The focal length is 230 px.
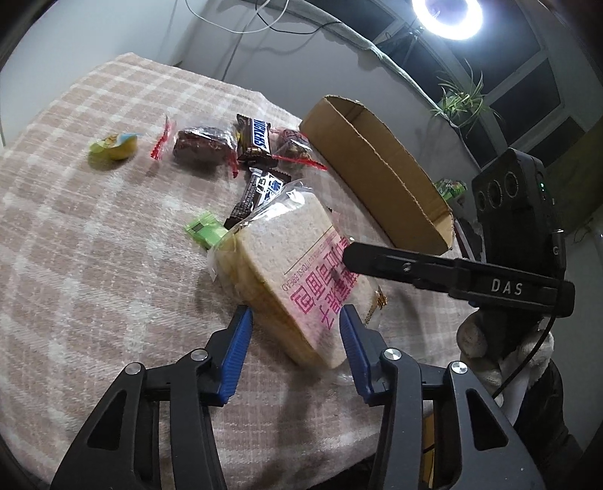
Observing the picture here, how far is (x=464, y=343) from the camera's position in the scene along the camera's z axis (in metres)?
0.119

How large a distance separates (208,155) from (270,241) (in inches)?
3.92

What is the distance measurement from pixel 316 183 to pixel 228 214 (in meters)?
0.121

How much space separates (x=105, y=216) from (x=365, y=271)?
0.558 feet

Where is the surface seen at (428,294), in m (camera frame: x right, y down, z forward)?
(0.185, 0.062, 0.287)

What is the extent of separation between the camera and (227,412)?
0.105m

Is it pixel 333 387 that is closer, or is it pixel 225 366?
pixel 225 366

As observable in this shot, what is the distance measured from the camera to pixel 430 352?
236mm

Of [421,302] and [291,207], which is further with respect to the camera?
[421,302]

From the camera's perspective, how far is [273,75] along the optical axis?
551 mm

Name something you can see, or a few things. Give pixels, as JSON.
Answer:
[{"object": "bench", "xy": [94, 245]}]

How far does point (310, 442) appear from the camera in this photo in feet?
0.387

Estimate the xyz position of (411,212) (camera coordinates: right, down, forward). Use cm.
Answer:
(13.5, -4.5, 24.7)

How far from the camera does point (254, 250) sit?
115mm

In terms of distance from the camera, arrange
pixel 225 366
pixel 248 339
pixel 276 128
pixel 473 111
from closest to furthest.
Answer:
pixel 225 366
pixel 248 339
pixel 276 128
pixel 473 111

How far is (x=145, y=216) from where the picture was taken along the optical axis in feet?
0.425

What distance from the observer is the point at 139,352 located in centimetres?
9.4

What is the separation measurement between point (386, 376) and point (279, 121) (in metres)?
0.311
